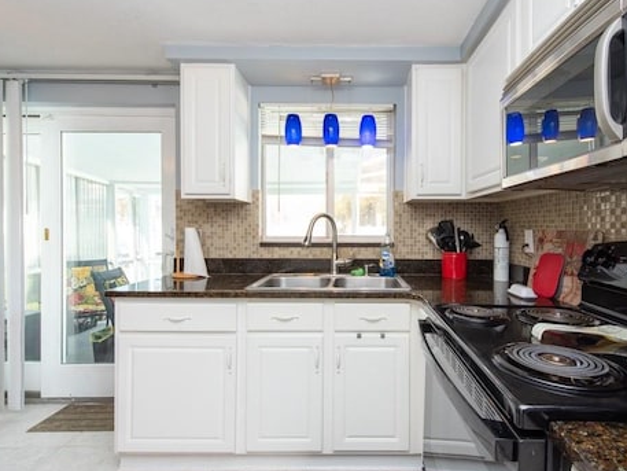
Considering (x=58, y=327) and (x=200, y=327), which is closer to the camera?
(x=200, y=327)

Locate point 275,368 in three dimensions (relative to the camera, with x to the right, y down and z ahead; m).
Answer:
(-0.18, 0.65, 1.92)

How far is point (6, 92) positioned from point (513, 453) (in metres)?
3.39

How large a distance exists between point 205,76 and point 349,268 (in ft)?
4.71

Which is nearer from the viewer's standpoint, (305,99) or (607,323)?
(607,323)

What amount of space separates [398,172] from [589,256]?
1.35m

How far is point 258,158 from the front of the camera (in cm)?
265

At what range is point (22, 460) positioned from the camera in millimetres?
2199

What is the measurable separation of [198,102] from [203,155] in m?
0.31

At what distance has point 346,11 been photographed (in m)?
1.82

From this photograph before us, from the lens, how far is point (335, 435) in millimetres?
1895

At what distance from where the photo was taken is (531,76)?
1157 mm

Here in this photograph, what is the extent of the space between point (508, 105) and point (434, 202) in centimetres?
113

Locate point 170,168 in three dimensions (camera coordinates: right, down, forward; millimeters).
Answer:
(-970, -469, 2788)

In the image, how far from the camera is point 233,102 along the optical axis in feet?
7.50

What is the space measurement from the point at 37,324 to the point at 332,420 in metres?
2.33

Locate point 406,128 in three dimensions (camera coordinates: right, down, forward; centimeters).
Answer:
(61, -69, 239)

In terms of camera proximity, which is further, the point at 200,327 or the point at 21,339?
the point at 21,339

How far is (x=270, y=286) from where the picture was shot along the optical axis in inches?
90.2

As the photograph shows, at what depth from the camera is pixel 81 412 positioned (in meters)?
2.71

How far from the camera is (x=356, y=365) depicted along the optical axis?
1883mm

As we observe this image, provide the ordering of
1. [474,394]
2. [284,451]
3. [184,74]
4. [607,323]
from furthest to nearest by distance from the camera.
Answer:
[184,74] > [284,451] > [607,323] > [474,394]

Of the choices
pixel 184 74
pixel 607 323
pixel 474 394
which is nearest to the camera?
pixel 474 394
